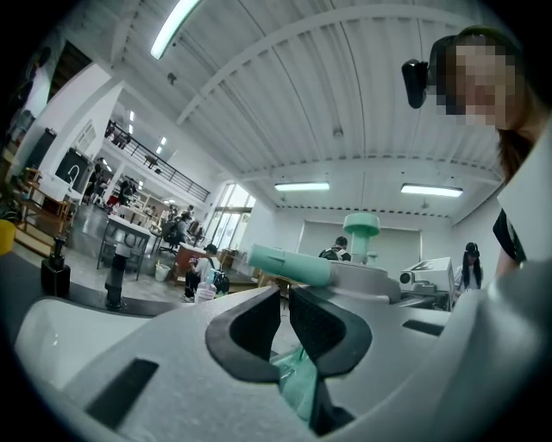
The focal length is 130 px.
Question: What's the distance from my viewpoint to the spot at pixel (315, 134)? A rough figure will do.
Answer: about 167 cm

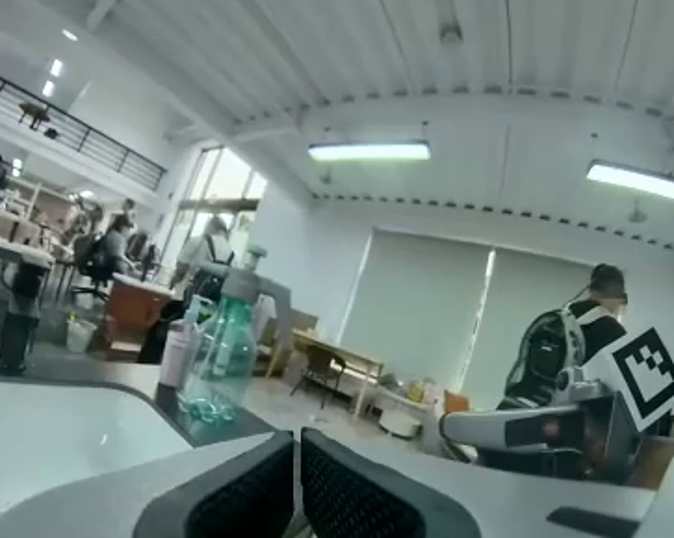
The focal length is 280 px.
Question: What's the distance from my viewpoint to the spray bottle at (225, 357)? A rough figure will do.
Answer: about 42 cm

